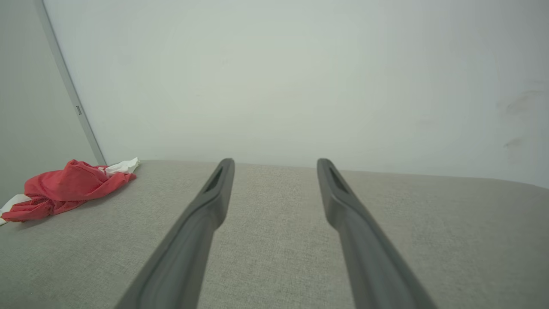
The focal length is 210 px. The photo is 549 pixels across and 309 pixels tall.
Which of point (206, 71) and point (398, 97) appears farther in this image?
point (206, 71)

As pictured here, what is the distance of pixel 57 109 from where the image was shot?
0.792m

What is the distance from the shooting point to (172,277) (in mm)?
56

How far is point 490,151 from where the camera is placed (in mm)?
498

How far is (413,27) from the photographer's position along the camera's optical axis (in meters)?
0.456

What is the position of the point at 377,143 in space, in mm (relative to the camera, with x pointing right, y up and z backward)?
(284, 23, -574)

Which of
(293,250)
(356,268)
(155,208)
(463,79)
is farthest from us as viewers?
(463,79)

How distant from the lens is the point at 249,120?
2.174 feet

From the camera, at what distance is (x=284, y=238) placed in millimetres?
283

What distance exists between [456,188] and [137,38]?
3.109ft

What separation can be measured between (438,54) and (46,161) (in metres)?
1.319

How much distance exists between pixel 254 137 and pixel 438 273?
0.550m

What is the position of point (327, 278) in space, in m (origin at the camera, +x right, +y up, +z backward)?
(0.059, -0.139, -0.227)

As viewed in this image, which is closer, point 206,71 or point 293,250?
point 293,250

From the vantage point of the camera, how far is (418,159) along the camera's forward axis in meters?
0.557

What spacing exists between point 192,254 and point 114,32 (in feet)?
3.042

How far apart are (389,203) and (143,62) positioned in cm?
82.5

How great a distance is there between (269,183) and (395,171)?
0.387 metres

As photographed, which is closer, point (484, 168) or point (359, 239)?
point (359, 239)

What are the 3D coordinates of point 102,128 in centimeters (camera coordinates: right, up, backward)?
(-74.4, 10.6, -88.9)

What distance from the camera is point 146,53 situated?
2.248ft

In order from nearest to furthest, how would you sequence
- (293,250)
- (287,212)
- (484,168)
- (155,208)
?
(293,250) → (287,212) → (155,208) → (484,168)

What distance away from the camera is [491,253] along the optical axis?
235 mm
